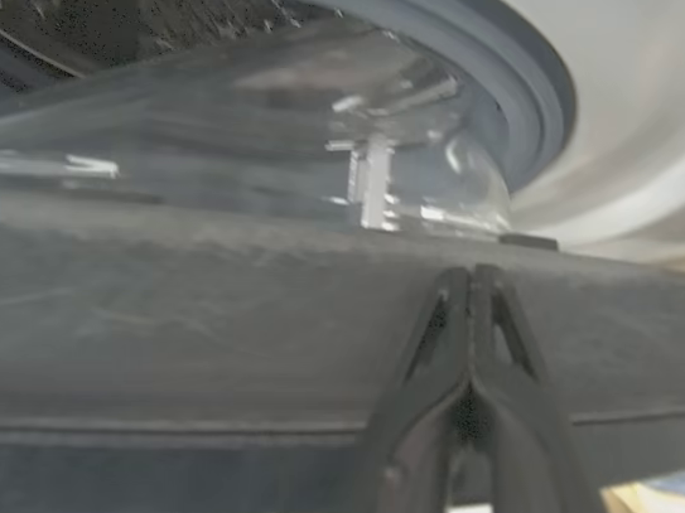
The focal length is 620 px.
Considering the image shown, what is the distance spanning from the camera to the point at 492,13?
0.184m

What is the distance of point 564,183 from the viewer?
30.7cm

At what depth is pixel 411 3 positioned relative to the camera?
185 mm

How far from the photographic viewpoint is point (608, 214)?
333mm

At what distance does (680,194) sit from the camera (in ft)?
0.922

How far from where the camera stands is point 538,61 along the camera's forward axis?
0.203 metres

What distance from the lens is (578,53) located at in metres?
0.194
